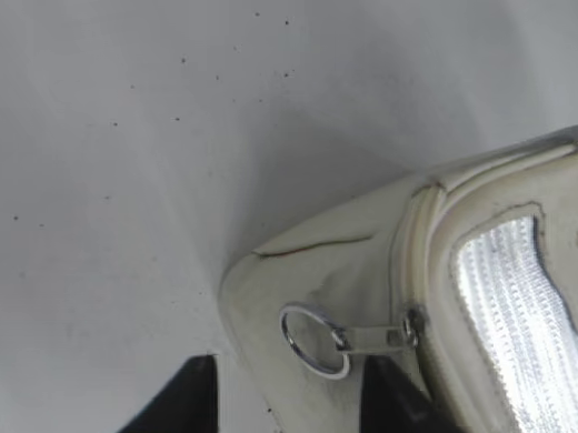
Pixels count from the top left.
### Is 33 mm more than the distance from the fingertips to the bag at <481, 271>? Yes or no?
No

